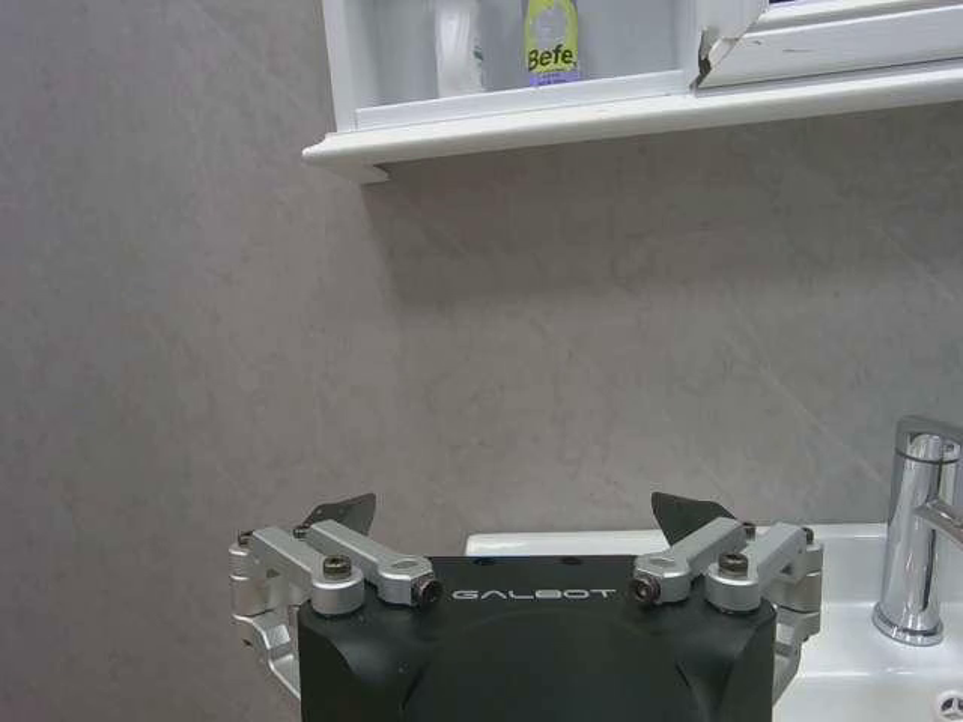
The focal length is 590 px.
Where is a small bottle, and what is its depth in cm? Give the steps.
Pixel: (548, 38)
Edge pixels: (523, 43), (576, 40)
Size in the image = √((576 - 523)² + (43 - 40)²) = 53 px
Physical size ≈ 4.2 cm
Distance = focal length × physical size / size in the image = 590 × 4.2 / 53 = 46.8 cm
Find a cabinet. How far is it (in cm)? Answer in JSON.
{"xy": [497, 130], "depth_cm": 43.9}
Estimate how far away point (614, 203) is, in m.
0.545
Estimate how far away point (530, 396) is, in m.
0.589
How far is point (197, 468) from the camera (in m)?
0.653
